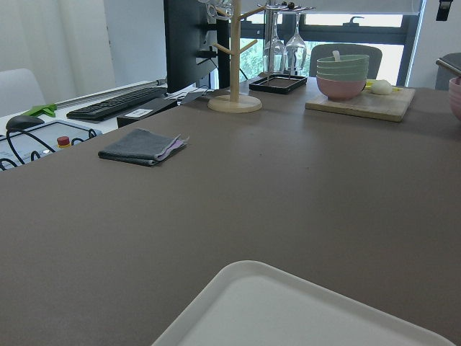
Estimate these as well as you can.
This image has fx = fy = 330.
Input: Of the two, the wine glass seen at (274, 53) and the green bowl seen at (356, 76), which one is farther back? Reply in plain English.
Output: Looks like the wine glass.
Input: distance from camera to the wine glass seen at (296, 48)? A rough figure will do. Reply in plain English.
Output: 46 in or so.
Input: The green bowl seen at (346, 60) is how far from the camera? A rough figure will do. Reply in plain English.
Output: Its depth is about 33 in.
